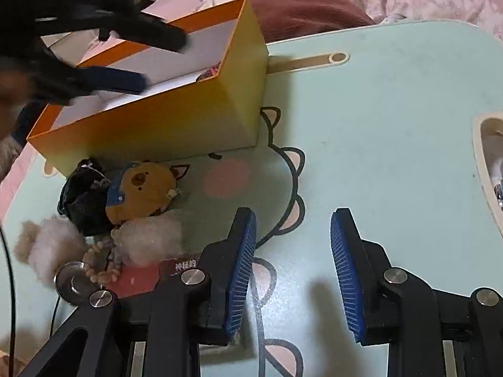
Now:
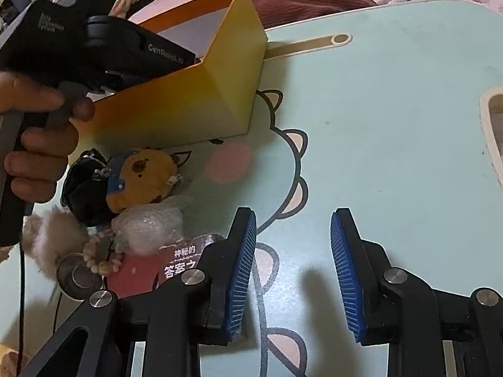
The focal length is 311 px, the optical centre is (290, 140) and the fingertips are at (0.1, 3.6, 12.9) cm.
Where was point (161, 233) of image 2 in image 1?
[161, 245]
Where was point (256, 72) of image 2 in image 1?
[257, 87]
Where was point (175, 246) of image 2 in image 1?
[176, 259]
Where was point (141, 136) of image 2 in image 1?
[138, 150]
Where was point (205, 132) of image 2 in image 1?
[204, 145]
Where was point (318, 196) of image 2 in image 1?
[315, 214]
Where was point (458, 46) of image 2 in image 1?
[453, 69]
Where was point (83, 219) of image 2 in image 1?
[83, 229]
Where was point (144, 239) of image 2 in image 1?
[143, 251]
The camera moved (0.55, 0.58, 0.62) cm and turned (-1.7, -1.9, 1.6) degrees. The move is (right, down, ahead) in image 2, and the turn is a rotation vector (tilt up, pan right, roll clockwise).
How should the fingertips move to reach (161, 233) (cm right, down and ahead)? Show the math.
Same point in image 1: (161, 245)
Lens distortion: too large to triangulate
Estimated depth ≈ 15.7 cm
Right of the camera ≈ -7.2 cm
Down from the camera ≈ 5.2 cm
Offset = (right, down, depth) - fingertips = (-7.2, 5.2, 15.7) - (0.1, 3.6, 12.9) = (-7.3, 1.6, 2.8) cm
Would closing now pinch that exact spot? no
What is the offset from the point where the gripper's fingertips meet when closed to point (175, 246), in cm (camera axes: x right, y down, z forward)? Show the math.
Same point in image 1: (176, 259)
Lens distortion: too large to triangulate
Estimated depth ≈ 15.3 cm
Right of the camera ≈ -6.2 cm
Down from the camera ≈ 5.7 cm
Offset = (right, down, depth) - fingertips = (-6.2, 5.7, 15.3) - (0.1, 3.6, 12.9) = (-6.3, 2.1, 2.4) cm
Would closing now pinch that exact spot? no
